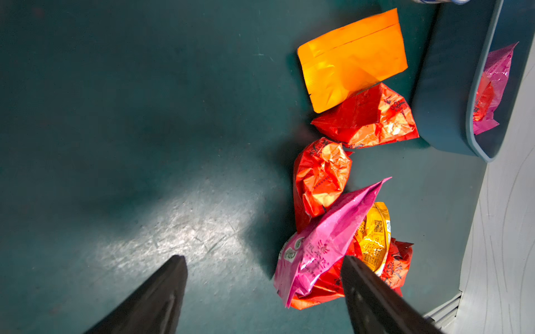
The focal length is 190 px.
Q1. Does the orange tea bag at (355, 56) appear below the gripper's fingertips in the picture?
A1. no

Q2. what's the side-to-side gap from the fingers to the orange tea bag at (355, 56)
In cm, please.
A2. right: 7.9 cm

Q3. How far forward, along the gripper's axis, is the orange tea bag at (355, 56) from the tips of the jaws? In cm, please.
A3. 12.5 cm

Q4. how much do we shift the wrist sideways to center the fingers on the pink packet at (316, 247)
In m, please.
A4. right: 0.040 m

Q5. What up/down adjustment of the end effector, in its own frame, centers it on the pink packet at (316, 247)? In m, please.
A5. down: 0.035 m

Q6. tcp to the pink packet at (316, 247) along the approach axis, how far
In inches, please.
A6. 1.6 in

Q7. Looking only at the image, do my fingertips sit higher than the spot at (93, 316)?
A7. yes

